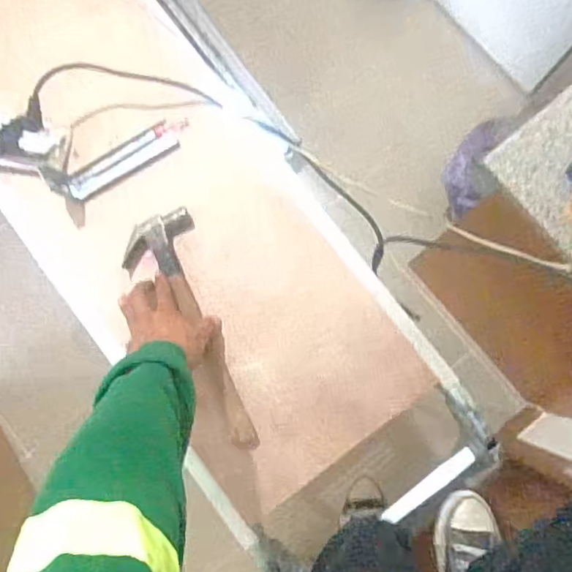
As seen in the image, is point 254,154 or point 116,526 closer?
point 116,526

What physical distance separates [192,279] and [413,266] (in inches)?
40.30

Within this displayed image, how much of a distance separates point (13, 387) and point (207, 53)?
51.95 inches

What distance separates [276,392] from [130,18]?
1.788ft

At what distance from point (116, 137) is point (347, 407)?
0.484m

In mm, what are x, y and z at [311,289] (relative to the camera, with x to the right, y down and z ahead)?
(34, 4, 754)

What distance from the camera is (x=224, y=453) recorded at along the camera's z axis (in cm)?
72.3

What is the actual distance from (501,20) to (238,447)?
147.9 centimetres

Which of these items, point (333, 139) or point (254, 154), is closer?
point (254, 154)

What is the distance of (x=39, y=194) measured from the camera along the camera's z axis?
0.768 meters

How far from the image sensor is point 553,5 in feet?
4.904

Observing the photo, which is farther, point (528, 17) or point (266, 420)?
point (528, 17)

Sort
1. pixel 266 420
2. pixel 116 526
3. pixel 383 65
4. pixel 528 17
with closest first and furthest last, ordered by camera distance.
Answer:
pixel 116 526 < pixel 266 420 < pixel 528 17 < pixel 383 65

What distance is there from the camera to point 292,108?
2030mm

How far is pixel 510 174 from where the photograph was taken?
853 mm

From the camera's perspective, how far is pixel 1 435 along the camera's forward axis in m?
1.604

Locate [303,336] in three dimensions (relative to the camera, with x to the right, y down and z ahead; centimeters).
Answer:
(2.3, 6.6, 74.7)

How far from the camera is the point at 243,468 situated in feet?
2.384

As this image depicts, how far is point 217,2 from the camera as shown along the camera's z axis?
182.2 cm

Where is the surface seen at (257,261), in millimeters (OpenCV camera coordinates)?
(-38, -33, 763)

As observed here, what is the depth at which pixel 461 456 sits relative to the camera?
2.917 ft

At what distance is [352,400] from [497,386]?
3.381 feet

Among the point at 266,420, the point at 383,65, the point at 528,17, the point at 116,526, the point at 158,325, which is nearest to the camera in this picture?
the point at 116,526
